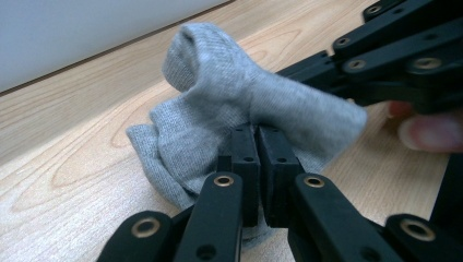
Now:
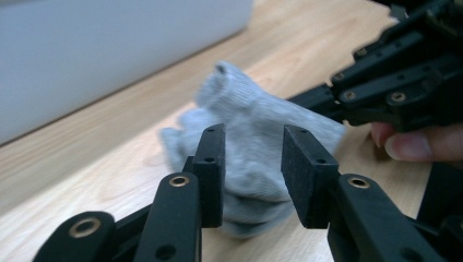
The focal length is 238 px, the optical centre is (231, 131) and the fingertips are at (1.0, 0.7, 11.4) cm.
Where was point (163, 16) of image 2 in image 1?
out of view
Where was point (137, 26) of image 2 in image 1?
out of view
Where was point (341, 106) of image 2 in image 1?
[345, 79]
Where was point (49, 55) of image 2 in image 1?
out of view
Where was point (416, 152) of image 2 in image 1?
[440, 140]
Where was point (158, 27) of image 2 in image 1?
out of view
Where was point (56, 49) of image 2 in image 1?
out of view
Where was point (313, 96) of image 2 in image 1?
[309, 67]
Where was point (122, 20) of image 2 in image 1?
out of view
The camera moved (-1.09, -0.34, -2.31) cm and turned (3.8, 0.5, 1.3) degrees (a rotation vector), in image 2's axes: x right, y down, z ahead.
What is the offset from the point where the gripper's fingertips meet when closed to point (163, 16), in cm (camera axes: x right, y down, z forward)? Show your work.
Same point in image 1: out of view, so can't triangulate
Depth: about 16.4 cm
Right of the camera = (x - centre x) * depth / focal length = (163 - 231) * 16.4 / 238 = -4.7 cm
Down from the camera = (y - centre y) * depth / focal length = (16 - 131) * 16.4 / 238 = -7.9 cm
From the fingertips = (right, down, depth) - fingertips = (-4.7, -7.9, 16.4) - (1.0, 0.7, 11.4) = (-5.7, -8.6, 5.0) cm
Between the fingers? no
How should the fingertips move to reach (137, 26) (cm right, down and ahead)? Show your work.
Same point in image 1: out of view, so can't triangulate
Depth: about 15.4 cm
Right of the camera = (x - centre x) * depth / focal length = (137 - 231) * 15.4 / 238 = -6.1 cm
Down from the camera = (y - centre y) * depth / focal length = (26 - 131) * 15.4 / 238 = -6.8 cm
From the fingertips = (right, down, depth) - fingertips = (-6.1, -6.8, 15.4) - (1.0, 0.7, 11.4) = (-7.1, -7.5, 4.0) cm
Between the fingers? no
